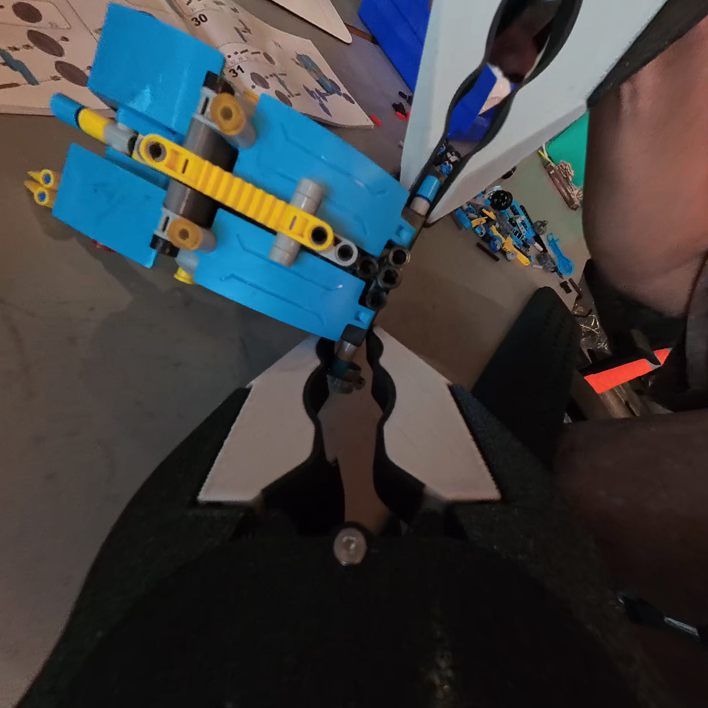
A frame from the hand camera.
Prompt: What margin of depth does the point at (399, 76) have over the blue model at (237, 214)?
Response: Roughly 0.421 m.

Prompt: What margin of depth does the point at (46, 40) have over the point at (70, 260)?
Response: Roughly 0.029 m.

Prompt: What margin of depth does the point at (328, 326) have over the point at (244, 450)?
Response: Roughly 0.031 m.

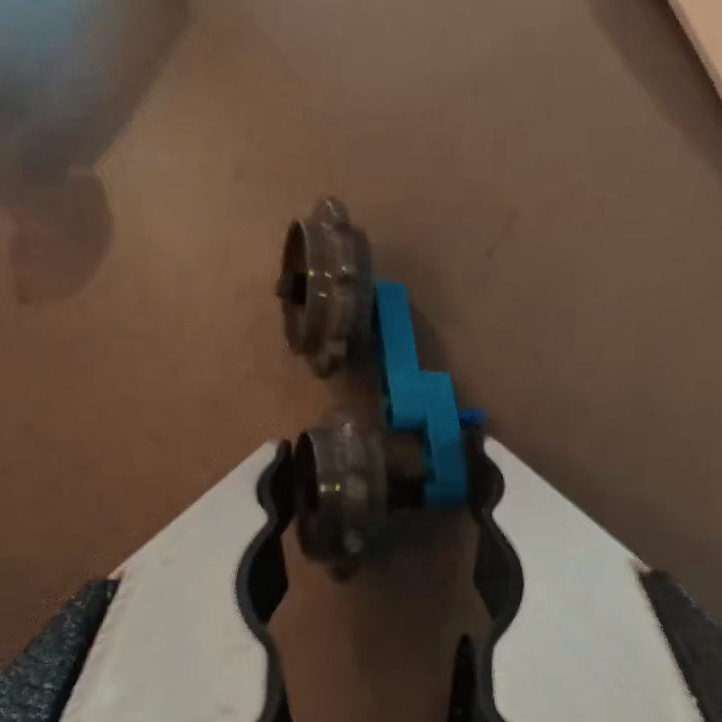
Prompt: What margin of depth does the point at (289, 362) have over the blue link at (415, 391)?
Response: Roughly 0.025 m.

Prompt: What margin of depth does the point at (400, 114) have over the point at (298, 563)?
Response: Roughly 0.031 m.

